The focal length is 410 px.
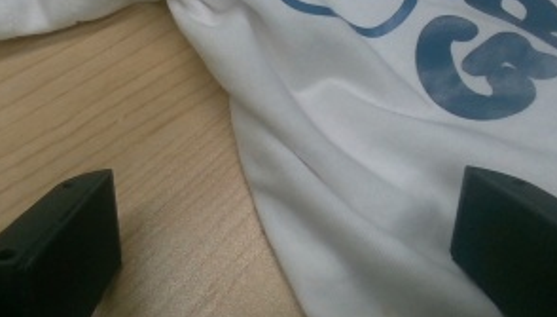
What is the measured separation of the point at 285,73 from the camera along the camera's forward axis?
4.91 inches

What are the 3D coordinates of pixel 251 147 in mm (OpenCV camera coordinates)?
(-8, -3, 114)

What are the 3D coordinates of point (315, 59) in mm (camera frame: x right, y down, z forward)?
(10, -29, 122)

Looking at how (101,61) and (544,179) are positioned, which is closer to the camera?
(544,179)

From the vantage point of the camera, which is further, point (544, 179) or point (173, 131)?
point (173, 131)

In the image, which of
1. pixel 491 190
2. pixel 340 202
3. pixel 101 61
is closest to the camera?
pixel 491 190

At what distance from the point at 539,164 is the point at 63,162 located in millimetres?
119

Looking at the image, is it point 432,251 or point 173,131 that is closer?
point 432,251

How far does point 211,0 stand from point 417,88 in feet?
0.219

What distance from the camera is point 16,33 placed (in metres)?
0.125

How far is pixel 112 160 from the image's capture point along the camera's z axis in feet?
0.363

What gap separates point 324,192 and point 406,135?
0.029m

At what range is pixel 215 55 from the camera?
119 millimetres

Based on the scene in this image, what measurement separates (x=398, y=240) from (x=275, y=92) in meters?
0.050

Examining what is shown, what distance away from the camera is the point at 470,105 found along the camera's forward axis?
0.404 ft

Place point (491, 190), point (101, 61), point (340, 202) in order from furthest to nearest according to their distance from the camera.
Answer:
point (101, 61) > point (340, 202) > point (491, 190)

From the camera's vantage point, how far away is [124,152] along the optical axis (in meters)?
0.112

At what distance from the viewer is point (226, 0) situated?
12.2 centimetres

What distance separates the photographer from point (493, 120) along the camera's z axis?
0.120m

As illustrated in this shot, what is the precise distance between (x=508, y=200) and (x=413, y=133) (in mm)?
39

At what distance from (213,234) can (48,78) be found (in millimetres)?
73

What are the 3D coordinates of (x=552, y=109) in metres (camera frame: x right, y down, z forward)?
(0.076, -0.014, 0.122)

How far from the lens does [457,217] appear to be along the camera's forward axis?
3.61 inches
